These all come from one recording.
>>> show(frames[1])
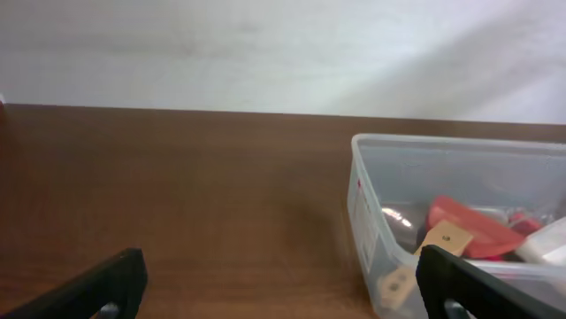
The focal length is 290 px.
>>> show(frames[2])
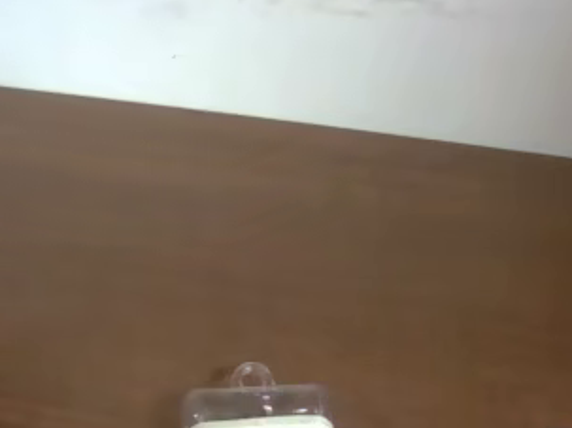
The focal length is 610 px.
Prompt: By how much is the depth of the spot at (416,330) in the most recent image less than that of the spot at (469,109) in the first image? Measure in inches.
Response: 9.5 in

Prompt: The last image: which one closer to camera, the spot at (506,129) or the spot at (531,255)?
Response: the spot at (531,255)

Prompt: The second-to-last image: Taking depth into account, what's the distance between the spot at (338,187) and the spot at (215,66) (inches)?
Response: 13.6 in

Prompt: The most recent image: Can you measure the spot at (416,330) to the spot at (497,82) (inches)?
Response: 12.7 in

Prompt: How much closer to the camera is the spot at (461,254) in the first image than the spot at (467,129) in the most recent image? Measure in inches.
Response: 13.4 in

